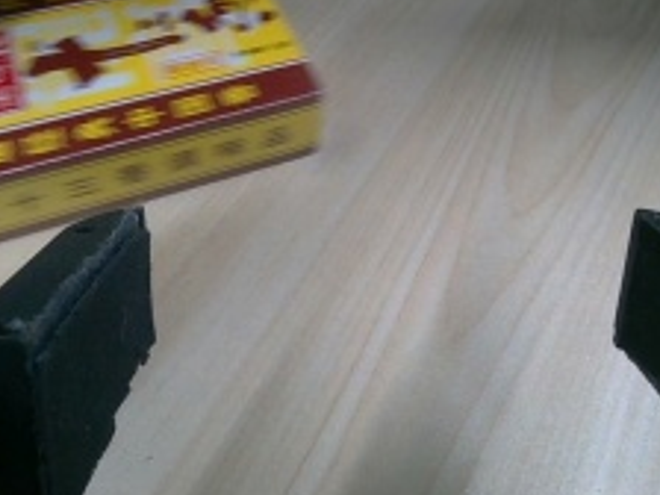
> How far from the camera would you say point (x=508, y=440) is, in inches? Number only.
5.4
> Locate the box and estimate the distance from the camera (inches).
(x=22, y=104), 5.6 inches
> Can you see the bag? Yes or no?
No.
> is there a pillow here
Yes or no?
No.
